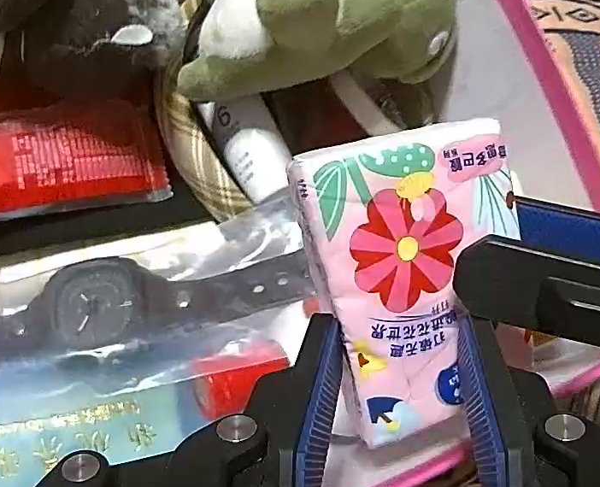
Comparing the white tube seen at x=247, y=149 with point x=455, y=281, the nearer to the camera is point x=455, y=281.
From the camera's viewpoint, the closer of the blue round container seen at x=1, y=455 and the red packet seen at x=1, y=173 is the blue round container.
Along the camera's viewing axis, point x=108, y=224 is 8 in out.
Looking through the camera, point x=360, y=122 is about 9 in away.
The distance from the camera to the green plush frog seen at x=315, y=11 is 6 in.
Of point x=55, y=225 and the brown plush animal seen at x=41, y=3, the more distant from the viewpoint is point x=55, y=225.
